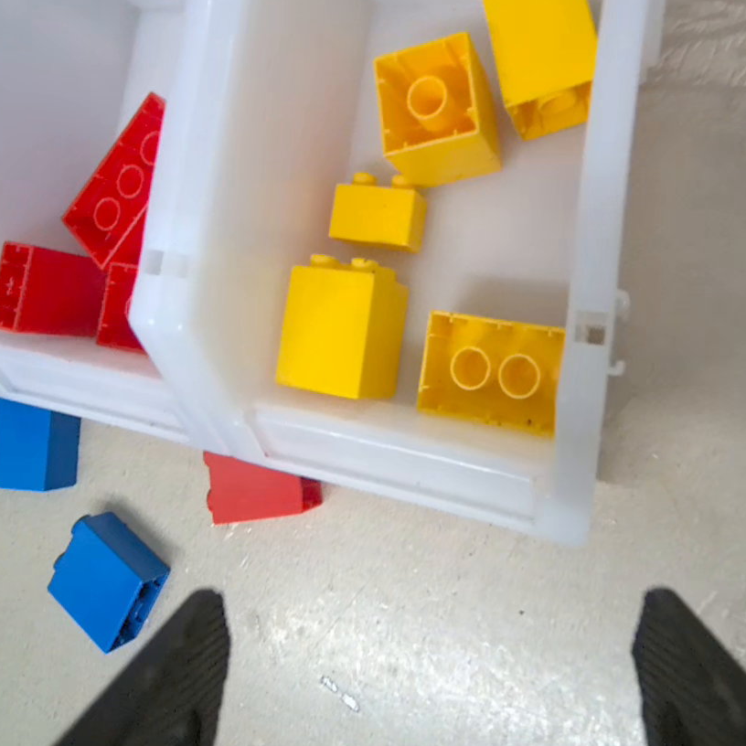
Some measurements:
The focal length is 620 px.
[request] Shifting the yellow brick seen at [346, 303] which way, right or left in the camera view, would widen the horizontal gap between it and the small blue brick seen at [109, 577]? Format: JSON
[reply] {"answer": "right"}
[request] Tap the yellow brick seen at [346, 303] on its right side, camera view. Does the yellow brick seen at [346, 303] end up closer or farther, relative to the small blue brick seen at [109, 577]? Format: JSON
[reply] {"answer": "closer"}
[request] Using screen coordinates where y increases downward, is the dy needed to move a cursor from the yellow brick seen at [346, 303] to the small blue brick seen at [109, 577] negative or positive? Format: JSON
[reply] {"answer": "positive"}
